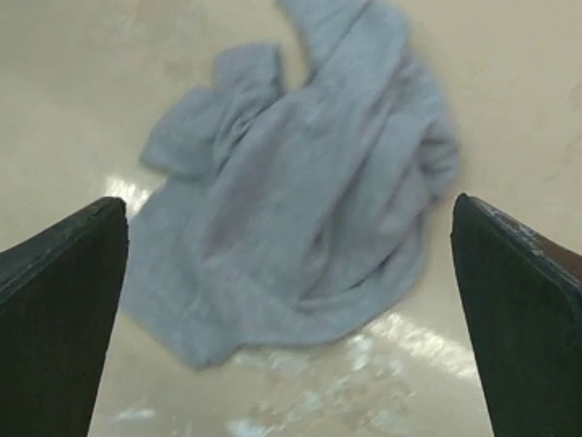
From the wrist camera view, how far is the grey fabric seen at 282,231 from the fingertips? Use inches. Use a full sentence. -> Distance from the claw tips to the grey fabric seen at 282,231 is estimated at 9.9 inches.
